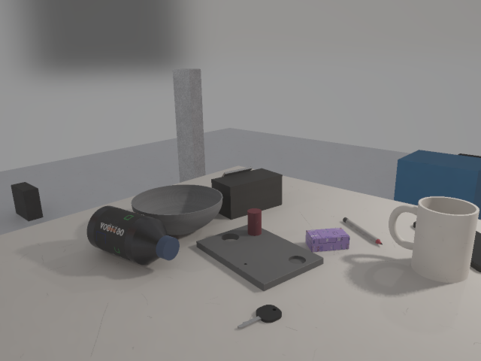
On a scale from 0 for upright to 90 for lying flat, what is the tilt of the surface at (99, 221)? 43°
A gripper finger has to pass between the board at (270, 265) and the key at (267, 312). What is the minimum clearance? 32 millimetres
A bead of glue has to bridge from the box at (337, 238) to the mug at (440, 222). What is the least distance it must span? 54 millimetres
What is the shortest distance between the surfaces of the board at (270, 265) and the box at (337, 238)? 12 millimetres
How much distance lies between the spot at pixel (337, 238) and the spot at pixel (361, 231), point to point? 73 millimetres
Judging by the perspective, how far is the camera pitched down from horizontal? 17°
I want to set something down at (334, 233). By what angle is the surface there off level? 1°
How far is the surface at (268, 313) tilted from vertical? 89°
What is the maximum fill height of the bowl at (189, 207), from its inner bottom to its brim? 47 millimetres
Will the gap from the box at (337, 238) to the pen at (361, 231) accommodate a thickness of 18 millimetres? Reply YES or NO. YES
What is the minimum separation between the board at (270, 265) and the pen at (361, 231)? 104 millimetres
